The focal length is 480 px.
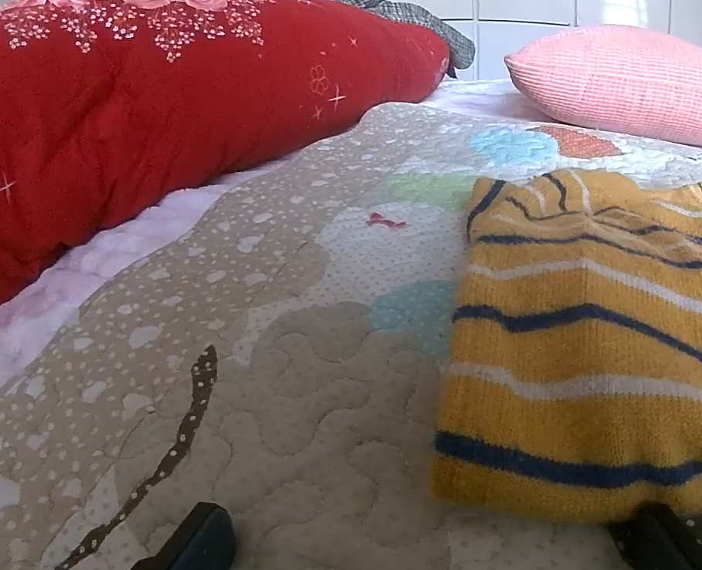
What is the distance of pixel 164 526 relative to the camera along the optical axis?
104 mm

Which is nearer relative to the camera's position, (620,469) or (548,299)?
(620,469)

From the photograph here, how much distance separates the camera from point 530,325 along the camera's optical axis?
0.385 ft

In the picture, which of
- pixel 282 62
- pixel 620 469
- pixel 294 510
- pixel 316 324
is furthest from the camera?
pixel 282 62

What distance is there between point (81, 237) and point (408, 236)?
0.901 ft

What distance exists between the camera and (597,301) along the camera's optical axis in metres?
0.111

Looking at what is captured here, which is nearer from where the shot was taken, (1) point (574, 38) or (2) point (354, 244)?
(2) point (354, 244)

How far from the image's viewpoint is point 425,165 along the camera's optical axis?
0.380m

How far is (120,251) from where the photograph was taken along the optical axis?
1.021 ft

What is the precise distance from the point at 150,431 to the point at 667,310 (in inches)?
6.29

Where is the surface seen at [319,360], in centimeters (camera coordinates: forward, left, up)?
(16.4, 1.1, -2.6)

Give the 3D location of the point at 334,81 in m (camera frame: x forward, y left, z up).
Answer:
(0.472, 0.024, 0.216)

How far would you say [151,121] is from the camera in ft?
1.116

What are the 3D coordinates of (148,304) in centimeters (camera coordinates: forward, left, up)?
(21.9, 10.0, -0.6)

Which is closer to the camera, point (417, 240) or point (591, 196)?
point (591, 196)

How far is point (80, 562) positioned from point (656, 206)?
270 millimetres

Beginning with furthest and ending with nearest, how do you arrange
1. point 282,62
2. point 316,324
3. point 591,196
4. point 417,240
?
point 282,62
point 417,240
point 591,196
point 316,324

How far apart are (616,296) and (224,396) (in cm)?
12.4

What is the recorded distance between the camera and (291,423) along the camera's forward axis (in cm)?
13.6

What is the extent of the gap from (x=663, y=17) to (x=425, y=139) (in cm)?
188.0

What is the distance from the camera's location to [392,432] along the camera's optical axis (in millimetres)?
129

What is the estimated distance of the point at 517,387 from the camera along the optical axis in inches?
4.09

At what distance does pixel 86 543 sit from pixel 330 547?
6.9 centimetres
